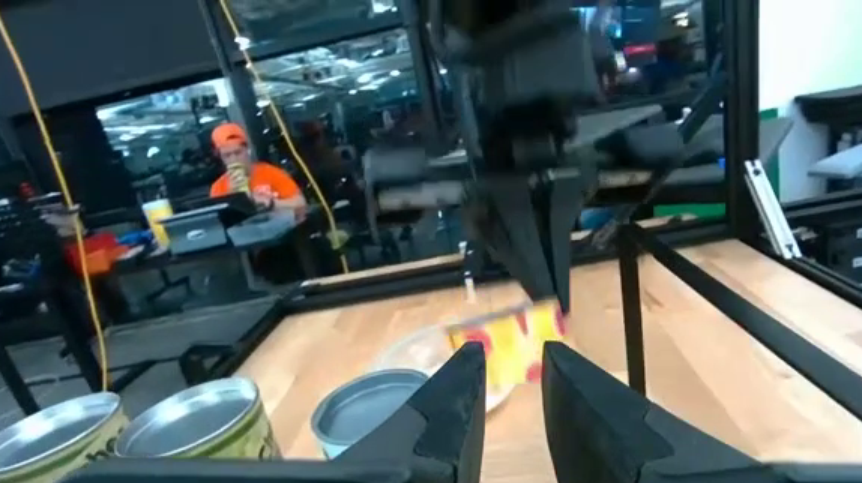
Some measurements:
**Question:** From the wrist cam's point of view, where is the can at 168,435 relative to the gripper's aim, horizontally and vertically?
**Answer:** Left by 0.162 metres, then down by 0.107 metres

**Question:** Measured only along the gripper's pointing direction, how far away from the fingertips is the can at 168,435?
**Answer:** 0.107 metres

